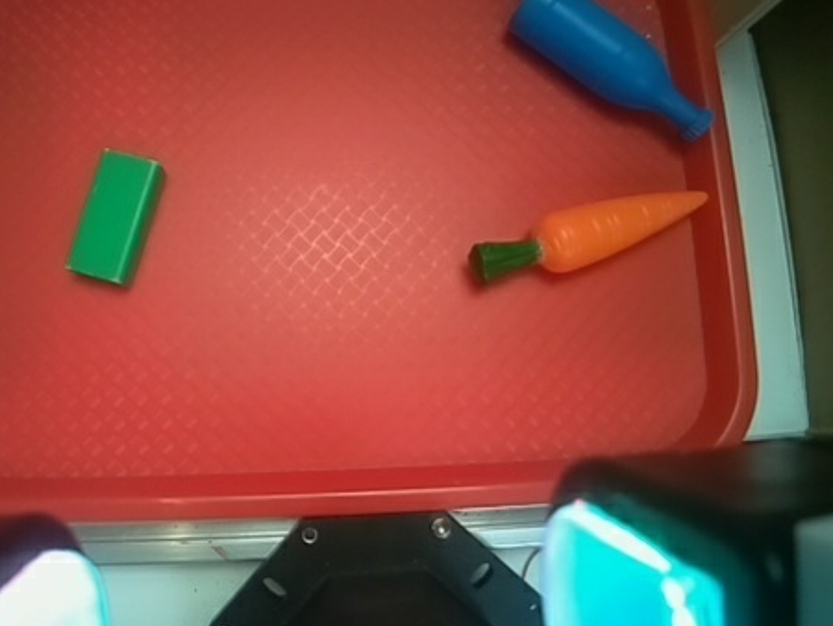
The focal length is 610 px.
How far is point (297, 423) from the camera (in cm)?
29.3
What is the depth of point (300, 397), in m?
0.29
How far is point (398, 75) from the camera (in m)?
0.31
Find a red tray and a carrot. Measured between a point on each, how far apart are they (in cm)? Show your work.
Red tray: at (321, 76), depth ≈ 30.9 cm
Carrot: at (576, 237), depth ≈ 28.7 cm
Difference across the image ≈ 14.9 cm
Depth difference = 30.9 − 28.7 = 2.2 cm
Total distance = √(difference across the image² + depth difference²) = √(14.9² + 2.2²) = 15.1 cm
